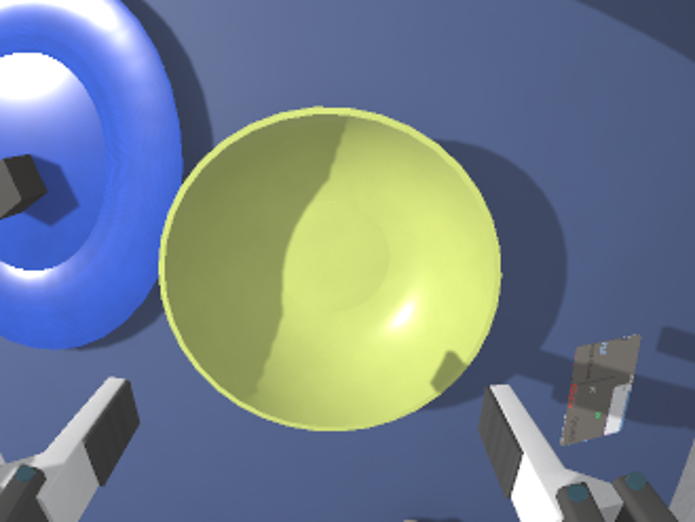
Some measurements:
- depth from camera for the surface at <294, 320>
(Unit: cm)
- approx. 26.1 centimetres
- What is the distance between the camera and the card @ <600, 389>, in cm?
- approx. 28.6 centimetres
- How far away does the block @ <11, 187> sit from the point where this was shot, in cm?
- approx. 21.1 centimetres
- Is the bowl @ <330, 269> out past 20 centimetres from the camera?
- yep
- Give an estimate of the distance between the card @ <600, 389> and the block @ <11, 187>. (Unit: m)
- approx. 0.400 metres
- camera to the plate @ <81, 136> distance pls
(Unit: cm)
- approx. 23.0 centimetres
